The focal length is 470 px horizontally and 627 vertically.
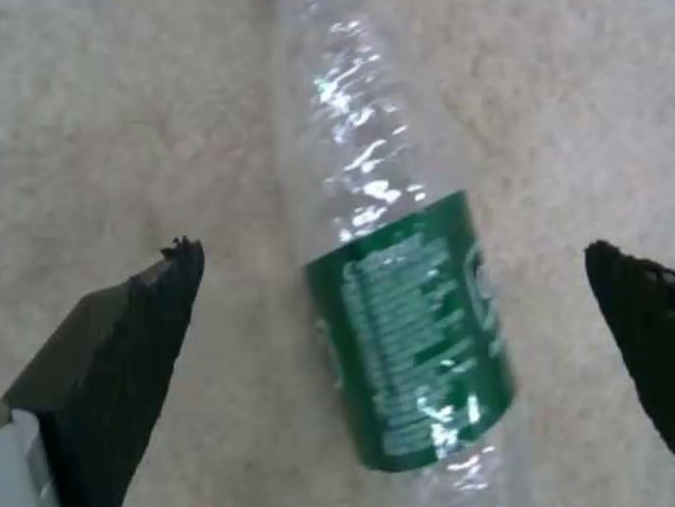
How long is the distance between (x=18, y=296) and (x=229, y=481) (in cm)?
7.7

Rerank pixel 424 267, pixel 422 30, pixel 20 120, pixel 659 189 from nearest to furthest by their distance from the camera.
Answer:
pixel 424 267, pixel 20 120, pixel 422 30, pixel 659 189

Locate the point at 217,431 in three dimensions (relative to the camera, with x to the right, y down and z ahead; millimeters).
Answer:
(-40, 44, 156)

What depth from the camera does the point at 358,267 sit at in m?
0.120

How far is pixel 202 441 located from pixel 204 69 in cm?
9.3

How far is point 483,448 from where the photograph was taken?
0.403 feet

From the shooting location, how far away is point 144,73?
155 millimetres

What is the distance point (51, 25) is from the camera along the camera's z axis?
14.8 cm

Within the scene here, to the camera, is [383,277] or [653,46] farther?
[653,46]

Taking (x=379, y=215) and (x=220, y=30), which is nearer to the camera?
(x=379, y=215)

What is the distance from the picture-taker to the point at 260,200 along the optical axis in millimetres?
164

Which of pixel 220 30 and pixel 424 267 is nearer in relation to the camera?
pixel 424 267

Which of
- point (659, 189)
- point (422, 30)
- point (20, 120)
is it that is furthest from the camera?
point (659, 189)

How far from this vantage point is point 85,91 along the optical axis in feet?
0.490

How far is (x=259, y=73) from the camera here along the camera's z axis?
0.543 feet

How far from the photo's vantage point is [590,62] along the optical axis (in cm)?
21.2

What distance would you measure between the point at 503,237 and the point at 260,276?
101mm

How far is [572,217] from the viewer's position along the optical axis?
0.205 metres

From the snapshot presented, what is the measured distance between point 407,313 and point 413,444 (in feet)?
0.086

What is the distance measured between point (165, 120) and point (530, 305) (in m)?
0.152

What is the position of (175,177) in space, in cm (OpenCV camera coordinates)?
(-5.3, -1.9, 15.6)

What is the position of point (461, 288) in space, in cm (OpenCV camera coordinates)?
(3.2, 0.7, 12.0)
